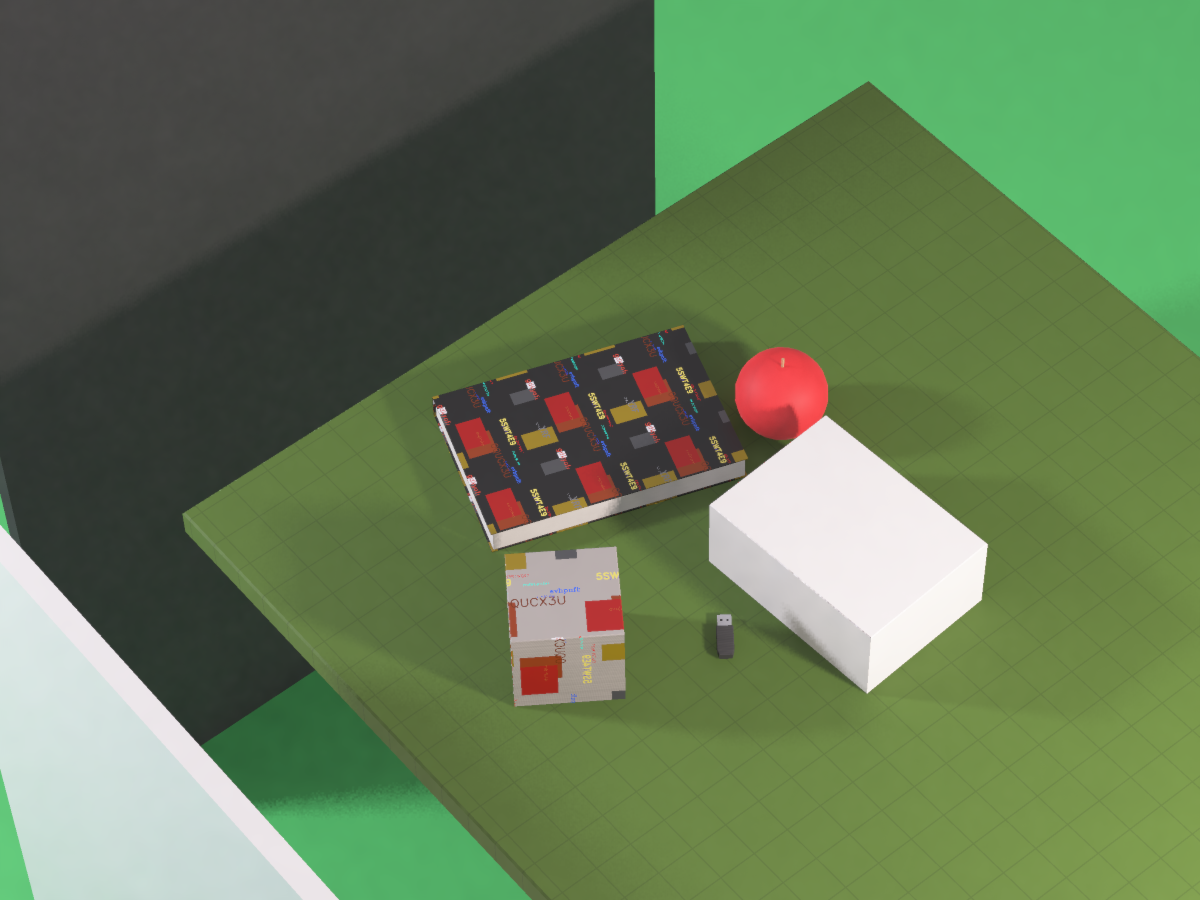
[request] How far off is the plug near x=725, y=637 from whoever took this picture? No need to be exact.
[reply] 10 feet
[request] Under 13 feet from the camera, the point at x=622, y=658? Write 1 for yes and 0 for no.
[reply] 1
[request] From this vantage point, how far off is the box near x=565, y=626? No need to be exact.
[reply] 10 feet
